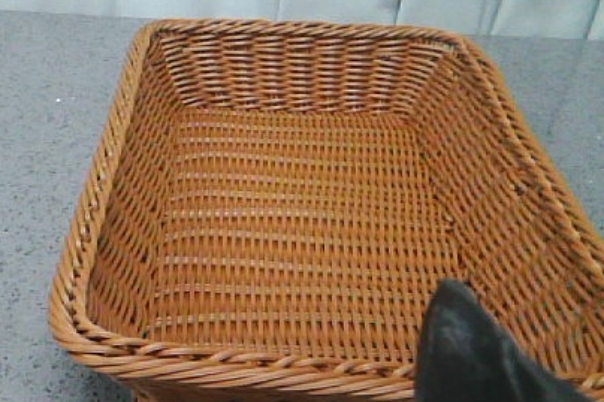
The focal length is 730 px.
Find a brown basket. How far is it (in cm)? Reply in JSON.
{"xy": [293, 177], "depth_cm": 47.1}
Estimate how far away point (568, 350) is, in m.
0.32
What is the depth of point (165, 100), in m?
0.51
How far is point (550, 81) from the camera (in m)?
0.63
